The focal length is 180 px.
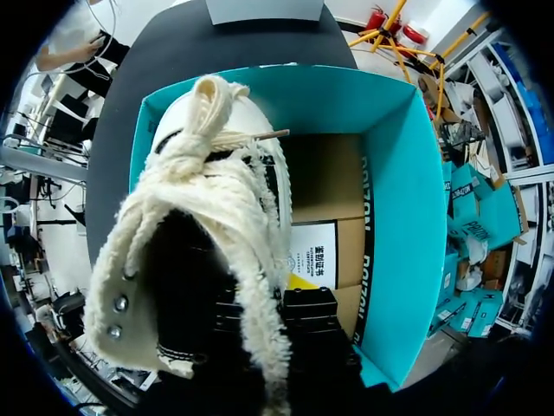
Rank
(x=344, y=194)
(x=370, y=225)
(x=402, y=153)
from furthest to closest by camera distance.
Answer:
(x=344, y=194), (x=370, y=225), (x=402, y=153)

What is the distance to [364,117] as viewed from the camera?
0.666 feet

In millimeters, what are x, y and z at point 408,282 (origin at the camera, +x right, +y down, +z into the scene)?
(156, 91, 164)

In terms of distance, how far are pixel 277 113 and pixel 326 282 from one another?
0.830ft

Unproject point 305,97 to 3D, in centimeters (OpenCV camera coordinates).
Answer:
(2.8, -11.4, 16.6)

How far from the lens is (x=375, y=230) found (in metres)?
0.236

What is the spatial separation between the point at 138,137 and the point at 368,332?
40.1 centimetres

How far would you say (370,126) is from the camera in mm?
226

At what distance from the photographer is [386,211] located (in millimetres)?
212

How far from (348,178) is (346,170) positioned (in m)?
0.013

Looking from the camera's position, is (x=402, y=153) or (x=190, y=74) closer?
(x=402, y=153)

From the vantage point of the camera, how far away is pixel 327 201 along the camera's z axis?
0.268m

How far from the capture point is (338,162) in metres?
0.268

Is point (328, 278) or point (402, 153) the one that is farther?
point (328, 278)

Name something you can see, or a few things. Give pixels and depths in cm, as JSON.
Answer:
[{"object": "shoebox walls", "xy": [394, 217], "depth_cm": 19.8}]

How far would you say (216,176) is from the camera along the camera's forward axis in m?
0.069

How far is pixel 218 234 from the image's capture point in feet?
0.201

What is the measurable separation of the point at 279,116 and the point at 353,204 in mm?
169
